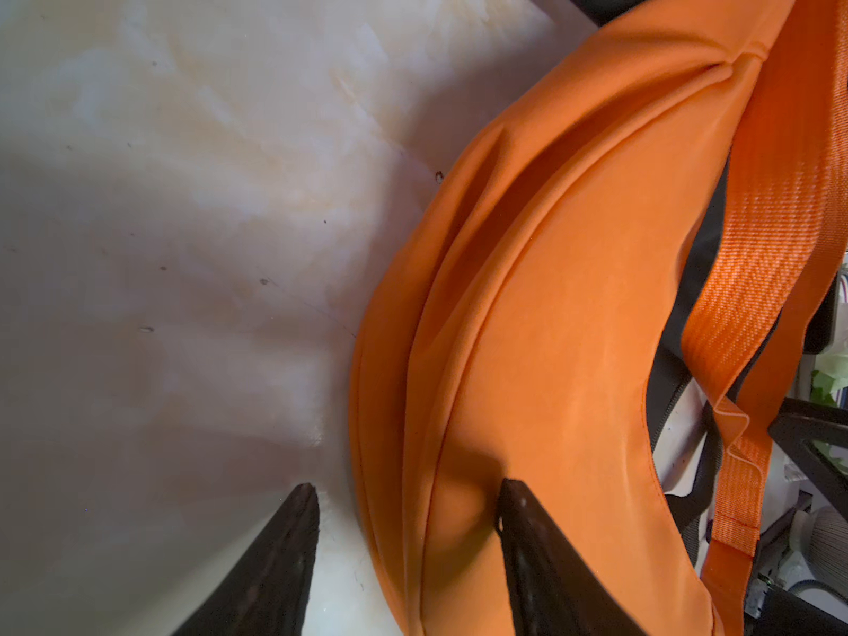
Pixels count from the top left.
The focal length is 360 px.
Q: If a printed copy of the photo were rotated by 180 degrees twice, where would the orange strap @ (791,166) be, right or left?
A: right
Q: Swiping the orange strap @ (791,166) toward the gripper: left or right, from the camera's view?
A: left
